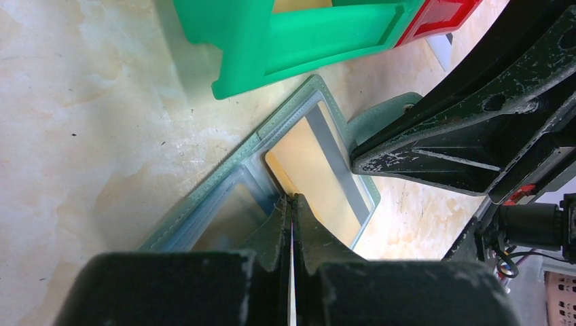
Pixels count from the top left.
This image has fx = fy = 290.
Which has more distance from the camera: point x=129, y=181 or point x=372, y=233? Return JSON.
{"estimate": "point x=372, y=233"}
Pick the farther one: point x=244, y=45 or point x=390, y=255. Return JSON.
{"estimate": "point x=390, y=255"}
Point x=126, y=239 vs point x=229, y=126: is the first one farther from the camera? Return JSON.
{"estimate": false}
Give me the depth of point x=282, y=252. Use centimetres. Return JSON.
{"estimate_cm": 7.7}
How distant is point x=126, y=239 from point x=282, y=252 in centimetres? Return JSON.
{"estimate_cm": 6.4}
how far between point x=229, y=126 and point x=390, y=255
Use centimetres. Return JSON.
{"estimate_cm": 16.8}
